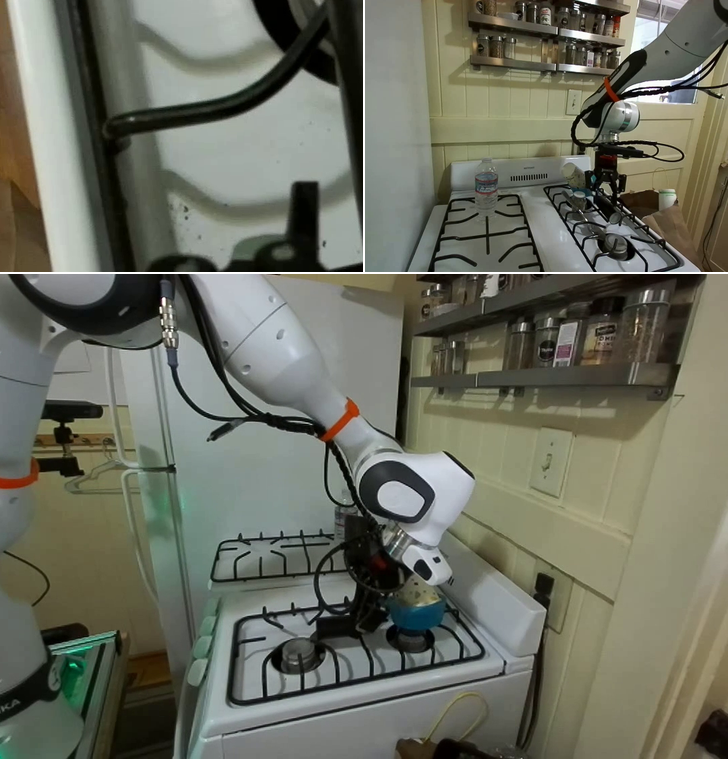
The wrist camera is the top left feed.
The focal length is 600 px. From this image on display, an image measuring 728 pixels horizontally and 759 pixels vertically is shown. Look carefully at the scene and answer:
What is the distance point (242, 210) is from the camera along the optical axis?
22.9 cm

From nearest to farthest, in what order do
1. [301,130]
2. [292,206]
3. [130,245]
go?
[292,206] → [130,245] → [301,130]

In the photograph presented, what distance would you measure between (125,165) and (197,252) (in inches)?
1.66

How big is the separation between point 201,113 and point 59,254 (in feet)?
0.233

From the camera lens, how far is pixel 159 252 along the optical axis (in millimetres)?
225

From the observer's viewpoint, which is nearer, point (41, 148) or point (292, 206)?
point (292, 206)

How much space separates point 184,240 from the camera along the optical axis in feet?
0.753

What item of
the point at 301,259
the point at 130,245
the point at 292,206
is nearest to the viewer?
the point at 301,259

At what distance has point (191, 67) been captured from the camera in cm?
23.8

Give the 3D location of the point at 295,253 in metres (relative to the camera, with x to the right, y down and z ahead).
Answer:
(0.023, 0.024, 0.120)

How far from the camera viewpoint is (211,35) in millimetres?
239

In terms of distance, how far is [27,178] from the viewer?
1.167 metres

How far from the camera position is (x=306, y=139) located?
0.230 metres

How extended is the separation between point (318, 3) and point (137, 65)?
73mm

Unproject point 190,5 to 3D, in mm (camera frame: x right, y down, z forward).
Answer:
(4, -51, 242)

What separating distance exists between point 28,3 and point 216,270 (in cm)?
14.0

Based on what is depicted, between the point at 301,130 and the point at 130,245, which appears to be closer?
the point at 130,245

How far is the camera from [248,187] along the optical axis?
23.0 centimetres

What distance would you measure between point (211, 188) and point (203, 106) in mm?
57

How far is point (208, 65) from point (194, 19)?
0.062ft

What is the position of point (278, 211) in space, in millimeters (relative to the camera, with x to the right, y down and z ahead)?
(36, 29, 228)

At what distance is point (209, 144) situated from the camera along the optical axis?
234mm
